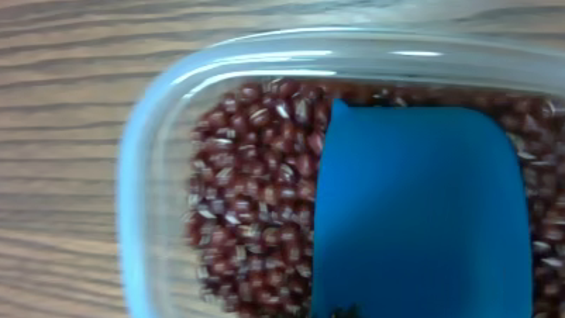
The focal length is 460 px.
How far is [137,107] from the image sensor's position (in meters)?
0.213

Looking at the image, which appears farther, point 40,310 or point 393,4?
point 40,310

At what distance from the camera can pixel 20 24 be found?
21.7 centimetres

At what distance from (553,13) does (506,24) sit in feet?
0.058

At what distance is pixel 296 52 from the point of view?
19.2 cm

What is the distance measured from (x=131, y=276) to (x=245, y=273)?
89 millimetres

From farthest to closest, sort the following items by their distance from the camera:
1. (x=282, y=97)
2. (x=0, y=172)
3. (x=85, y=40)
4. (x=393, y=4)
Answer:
1. (x=0, y=172)
2. (x=85, y=40)
3. (x=393, y=4)
4. (x=282, y=97)

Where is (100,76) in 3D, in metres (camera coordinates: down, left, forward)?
(-0.037, 0.081, 0.214)

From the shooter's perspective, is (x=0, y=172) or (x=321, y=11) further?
(x=0, y=172)

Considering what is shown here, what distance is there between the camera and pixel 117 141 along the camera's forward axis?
218 millimetres

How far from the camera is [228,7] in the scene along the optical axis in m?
0.196

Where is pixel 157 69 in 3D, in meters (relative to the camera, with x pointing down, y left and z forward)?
(-0.039, 0.055, 0.208)

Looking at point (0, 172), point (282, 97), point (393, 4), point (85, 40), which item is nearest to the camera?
point (282, 97)

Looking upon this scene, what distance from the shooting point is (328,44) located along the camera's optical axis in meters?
0.190

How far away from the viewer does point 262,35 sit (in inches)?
7.68

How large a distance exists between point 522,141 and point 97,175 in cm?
18.4

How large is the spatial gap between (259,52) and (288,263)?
0.292 feet

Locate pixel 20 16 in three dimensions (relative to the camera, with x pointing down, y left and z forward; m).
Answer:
(-0.064, 0.117, 0.216)

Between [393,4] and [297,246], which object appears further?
[393,4]

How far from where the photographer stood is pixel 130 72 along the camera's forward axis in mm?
211

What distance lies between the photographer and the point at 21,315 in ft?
0.814

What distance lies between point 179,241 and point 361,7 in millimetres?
134

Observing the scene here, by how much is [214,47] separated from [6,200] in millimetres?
132
